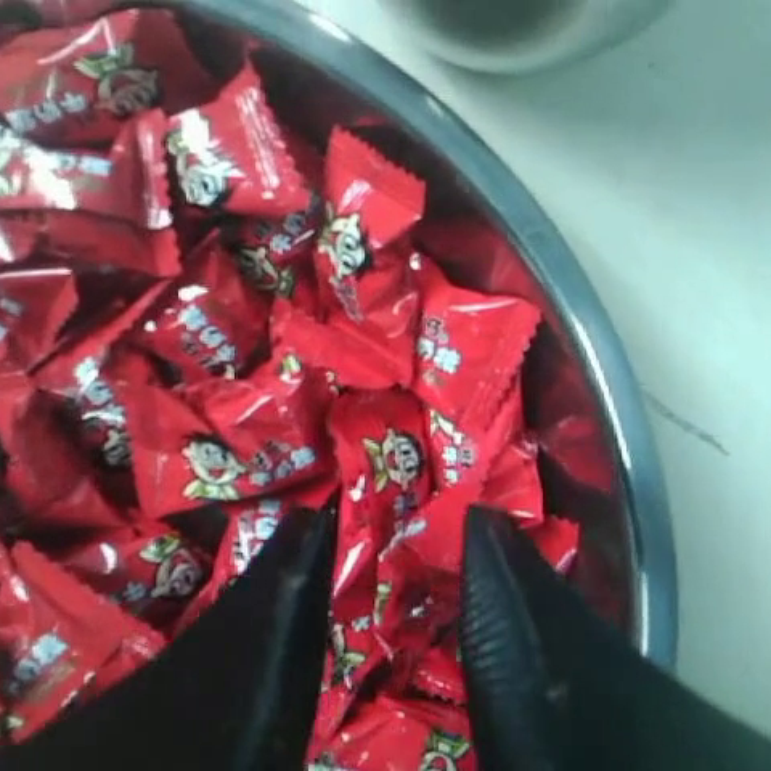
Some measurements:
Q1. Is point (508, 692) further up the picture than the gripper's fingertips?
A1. No.

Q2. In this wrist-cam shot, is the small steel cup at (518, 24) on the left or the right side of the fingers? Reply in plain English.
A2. From the hand's current position, the small steel cup at (518, 24) is to the right.

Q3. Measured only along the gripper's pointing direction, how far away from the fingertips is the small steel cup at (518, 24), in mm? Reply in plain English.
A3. The approach depth from the fingertips to the small steel cup at (518, 24) is about 48 mm.

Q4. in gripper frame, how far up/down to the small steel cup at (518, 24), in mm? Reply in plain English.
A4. The up/down offset of the small steel cup at (518, 24) from the tool axis, in the gripper's frame, is 77 mm up.

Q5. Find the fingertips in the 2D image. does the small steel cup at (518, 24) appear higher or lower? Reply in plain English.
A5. In the 2D image, the small steel cup at (518, 24) appears higher than the fingertips.

